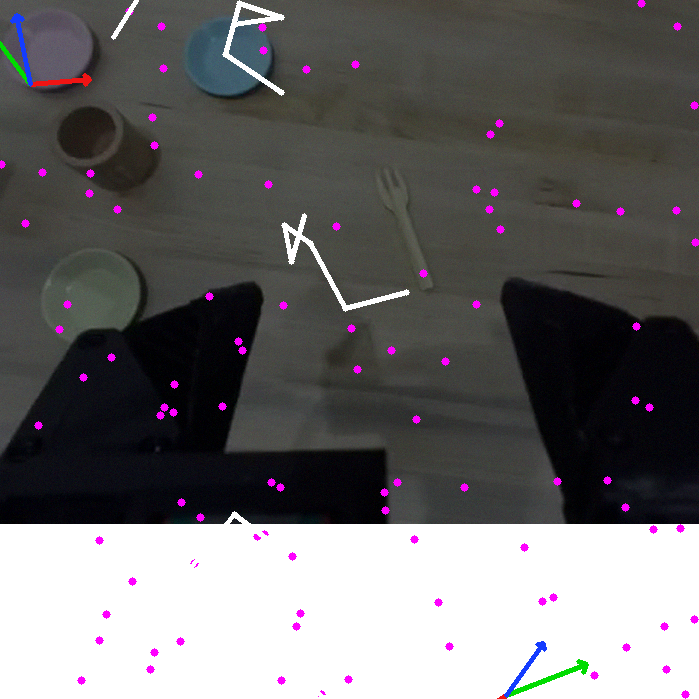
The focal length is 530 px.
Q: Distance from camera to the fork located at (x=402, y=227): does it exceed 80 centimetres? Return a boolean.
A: false
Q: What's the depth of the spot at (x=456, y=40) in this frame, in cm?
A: 50 centimetres
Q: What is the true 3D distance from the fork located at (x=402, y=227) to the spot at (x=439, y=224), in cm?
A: 3 centimetres
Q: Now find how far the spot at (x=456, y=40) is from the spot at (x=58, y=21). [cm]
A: 37 centimetres
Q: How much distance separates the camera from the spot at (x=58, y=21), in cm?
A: 50 centimetres
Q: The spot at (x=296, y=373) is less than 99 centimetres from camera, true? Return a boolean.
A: true
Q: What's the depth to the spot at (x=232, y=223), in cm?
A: 47 centimetres
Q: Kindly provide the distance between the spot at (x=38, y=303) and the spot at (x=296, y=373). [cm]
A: 22 centimetres
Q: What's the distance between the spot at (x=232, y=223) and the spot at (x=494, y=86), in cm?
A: 27 centimetres
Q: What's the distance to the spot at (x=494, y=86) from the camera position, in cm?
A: 49 centimetres
